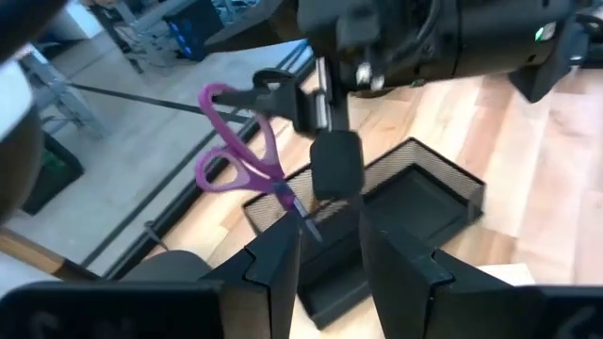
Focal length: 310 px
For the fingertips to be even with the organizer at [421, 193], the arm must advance 23.0 cm.
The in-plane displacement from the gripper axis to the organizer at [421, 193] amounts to 12.7 cm right and 8.9 cm down.
